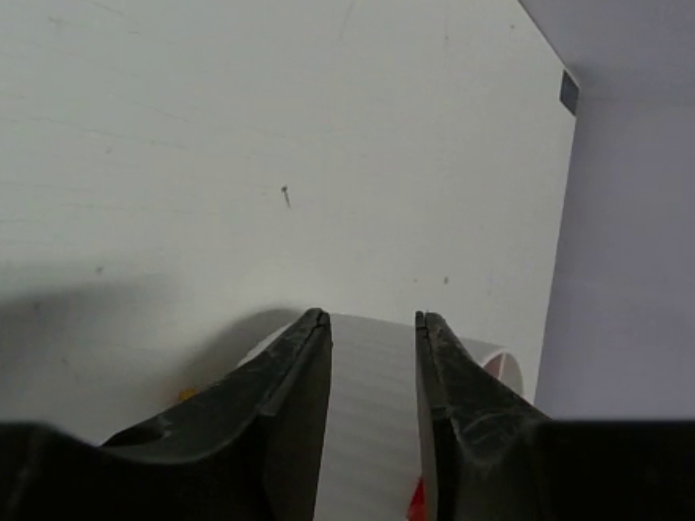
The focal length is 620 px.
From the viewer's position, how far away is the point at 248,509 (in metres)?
0.071

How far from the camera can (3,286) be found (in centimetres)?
16.1

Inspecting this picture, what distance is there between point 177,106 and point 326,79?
86 mm

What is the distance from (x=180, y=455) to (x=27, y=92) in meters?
0.128

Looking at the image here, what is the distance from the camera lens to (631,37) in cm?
52.7

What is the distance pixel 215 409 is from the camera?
8.7cm

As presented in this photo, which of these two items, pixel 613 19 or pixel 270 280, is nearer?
pixel 270 280

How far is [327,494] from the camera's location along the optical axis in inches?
6.87

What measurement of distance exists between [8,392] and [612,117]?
31.00 inches

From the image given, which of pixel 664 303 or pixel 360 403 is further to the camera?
pixel 664 303

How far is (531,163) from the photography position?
1.931ft

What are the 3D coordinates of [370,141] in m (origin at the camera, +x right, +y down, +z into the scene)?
(0.012, -0.059, 0.308)

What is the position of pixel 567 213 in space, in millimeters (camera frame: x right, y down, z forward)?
(298, -63, 816)

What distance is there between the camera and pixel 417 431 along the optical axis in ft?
0.575

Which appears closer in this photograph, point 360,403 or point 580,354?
point 360,403

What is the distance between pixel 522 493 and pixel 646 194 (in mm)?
824

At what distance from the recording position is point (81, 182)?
175 millimetres

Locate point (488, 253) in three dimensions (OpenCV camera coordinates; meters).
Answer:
(0.118, -0.006, 0.511)

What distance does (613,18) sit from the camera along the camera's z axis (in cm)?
48.3

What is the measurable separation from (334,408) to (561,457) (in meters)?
0.162

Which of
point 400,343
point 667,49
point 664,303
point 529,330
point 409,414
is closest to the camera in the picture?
point 409,414

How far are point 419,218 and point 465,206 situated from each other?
0.269 ft

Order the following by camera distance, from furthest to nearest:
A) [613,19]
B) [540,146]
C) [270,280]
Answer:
[540,146]
[613,19]
[270,280]
